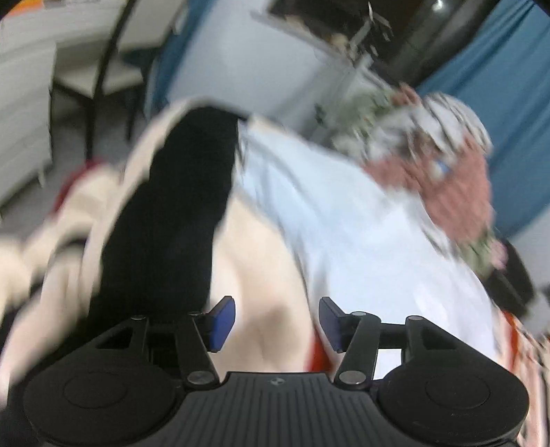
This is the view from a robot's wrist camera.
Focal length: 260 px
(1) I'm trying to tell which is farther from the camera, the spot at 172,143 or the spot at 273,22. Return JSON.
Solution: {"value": "spot at 273,22"}
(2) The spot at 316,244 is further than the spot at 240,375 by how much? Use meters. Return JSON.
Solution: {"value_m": 0.263}
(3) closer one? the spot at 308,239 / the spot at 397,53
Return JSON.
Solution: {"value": "spot at 308,239"}
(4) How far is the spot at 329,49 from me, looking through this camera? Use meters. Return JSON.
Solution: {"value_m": 1.195}
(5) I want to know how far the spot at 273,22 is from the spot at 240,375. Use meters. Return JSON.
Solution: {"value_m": 1.632}
